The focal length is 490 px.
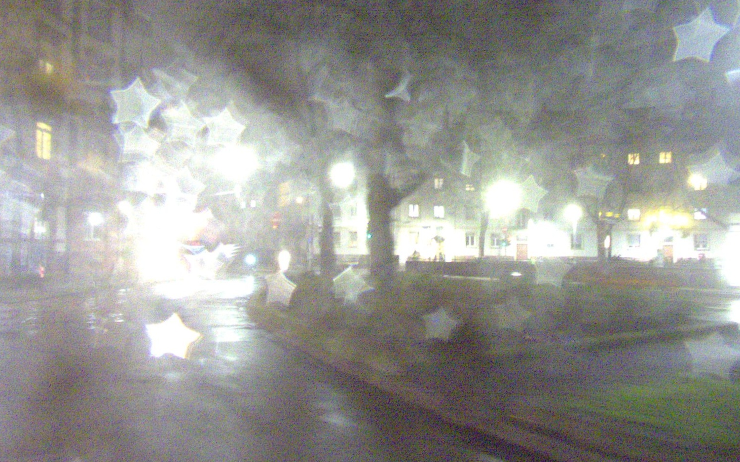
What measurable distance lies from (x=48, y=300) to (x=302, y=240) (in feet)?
177

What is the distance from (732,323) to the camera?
8200mm

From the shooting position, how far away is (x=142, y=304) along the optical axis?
531 inches

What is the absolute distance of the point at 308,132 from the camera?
56.7ft

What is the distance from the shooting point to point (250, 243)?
257 feet

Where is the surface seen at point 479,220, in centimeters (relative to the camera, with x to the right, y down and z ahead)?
(1207, -110, 5414)

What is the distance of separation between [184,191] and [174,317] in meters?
65.0

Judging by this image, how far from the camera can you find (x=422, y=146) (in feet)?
47.4

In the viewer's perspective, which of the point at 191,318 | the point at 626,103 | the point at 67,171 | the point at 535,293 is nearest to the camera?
the point at 626,103

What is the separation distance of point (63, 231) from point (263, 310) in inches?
762

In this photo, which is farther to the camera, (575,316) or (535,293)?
(535,293)

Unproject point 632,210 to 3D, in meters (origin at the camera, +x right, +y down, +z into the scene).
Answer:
(29.08, -2.22, 53.82)

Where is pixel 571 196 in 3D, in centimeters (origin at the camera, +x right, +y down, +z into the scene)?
(2263, -373, 5478)

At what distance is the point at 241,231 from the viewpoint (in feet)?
264

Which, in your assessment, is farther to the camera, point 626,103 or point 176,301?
point 176,301

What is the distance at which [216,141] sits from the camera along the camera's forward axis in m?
14.9

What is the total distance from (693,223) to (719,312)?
5147 centimetres

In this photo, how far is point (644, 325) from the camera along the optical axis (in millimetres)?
7717

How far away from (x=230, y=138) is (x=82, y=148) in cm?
1705

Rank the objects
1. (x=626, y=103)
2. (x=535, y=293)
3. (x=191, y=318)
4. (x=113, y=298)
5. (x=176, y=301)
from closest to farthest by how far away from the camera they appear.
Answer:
(x=626, y=103), (x=535, y=293), (x=191, y=318), (x=176, y=301), (x=113, y=298)

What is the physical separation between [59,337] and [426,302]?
626 centimetres

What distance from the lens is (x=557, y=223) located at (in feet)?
180

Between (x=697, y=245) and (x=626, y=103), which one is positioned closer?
(x=626, y=103)
